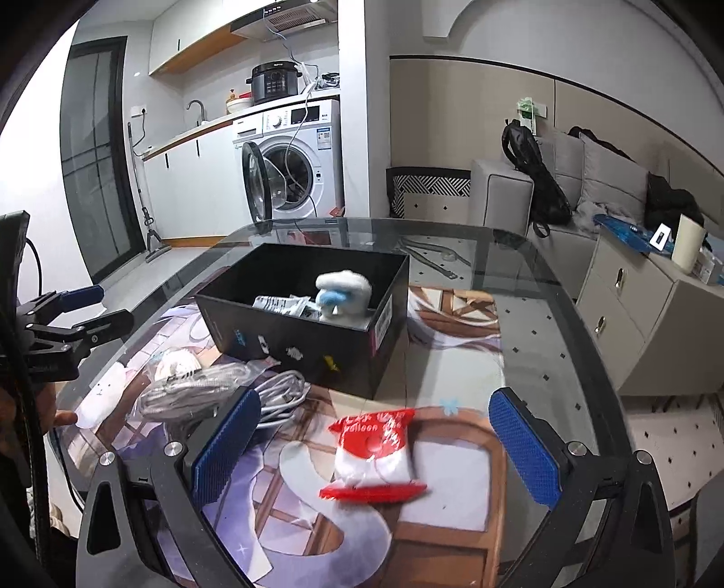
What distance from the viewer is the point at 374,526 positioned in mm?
134

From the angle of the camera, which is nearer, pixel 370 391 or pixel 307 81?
pixel 370 391

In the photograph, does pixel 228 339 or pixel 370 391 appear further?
pixel 228 339

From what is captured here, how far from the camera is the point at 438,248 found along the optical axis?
496 mm

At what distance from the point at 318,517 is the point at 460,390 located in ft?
0.49

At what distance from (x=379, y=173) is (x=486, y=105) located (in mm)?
825

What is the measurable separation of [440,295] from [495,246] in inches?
10.13

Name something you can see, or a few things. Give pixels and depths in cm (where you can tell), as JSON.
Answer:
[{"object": "printed cartoon mat", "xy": [453, 457], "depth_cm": 17.1}, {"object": "glass table", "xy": [566, 326]}]

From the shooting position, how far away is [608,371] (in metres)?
0.22

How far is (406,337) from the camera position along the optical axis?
0.908 feet

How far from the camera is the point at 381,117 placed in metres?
1.24

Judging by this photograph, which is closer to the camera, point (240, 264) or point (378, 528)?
point (378, 528)

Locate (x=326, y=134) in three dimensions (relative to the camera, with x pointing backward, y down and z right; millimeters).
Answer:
(-1070, -821, -223)

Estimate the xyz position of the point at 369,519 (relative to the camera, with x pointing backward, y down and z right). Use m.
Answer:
(-0.138, 0.128, -0.004)

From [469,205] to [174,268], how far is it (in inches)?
78.10

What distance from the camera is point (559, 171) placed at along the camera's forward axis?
3.613 ft

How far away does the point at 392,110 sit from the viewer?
54.79 inches

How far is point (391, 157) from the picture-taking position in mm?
1586
